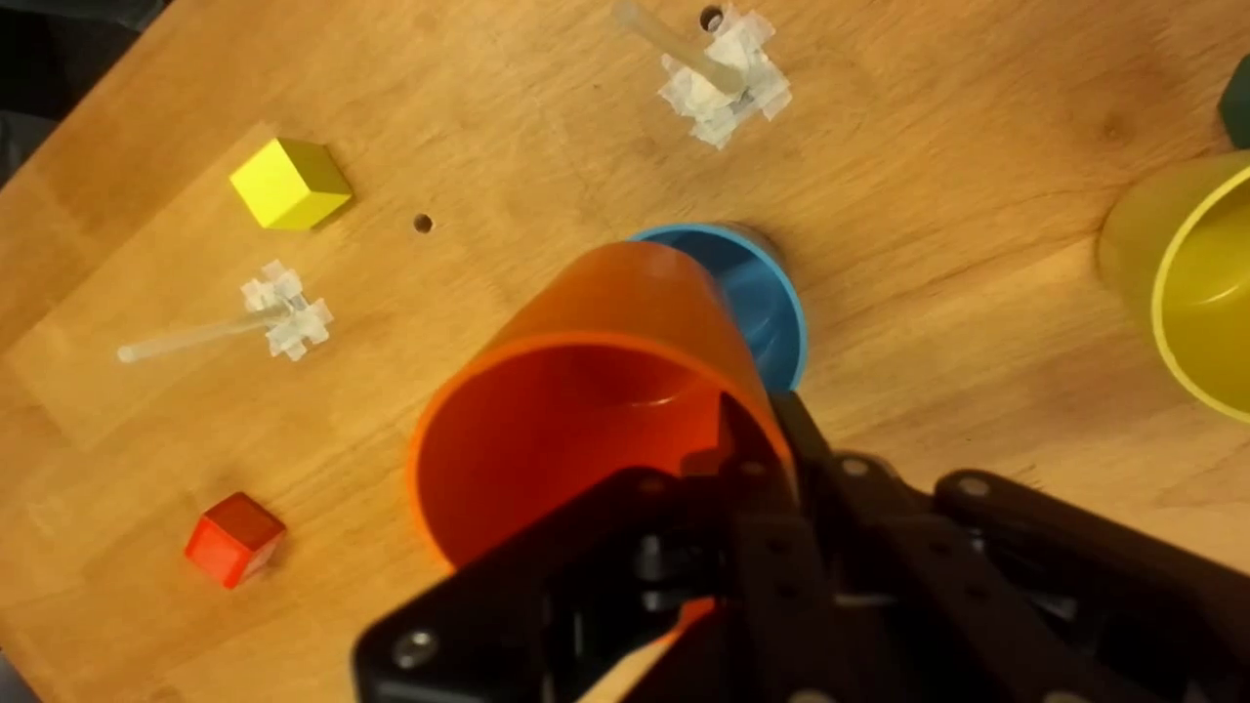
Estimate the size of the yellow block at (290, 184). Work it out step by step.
Real span ≈ 4.4 cm
Edges: (252, 212), (330, 156)
Span in the image = sqrt((330 - 252)^2 + (212 - 156)^2) = 96 px
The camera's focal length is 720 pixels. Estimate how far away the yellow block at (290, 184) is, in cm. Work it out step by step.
Depth = focal length * real span / span in the image = 720 * 4.4 / 96 = 33.0 cm
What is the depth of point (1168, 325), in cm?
25.6
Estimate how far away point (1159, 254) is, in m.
0.196
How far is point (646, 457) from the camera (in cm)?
20.5
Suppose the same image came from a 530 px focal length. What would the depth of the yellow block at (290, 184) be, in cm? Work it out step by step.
Depth = focal length * real span / span in the image = 530 * 4.4 / 96 = 24.3 cm
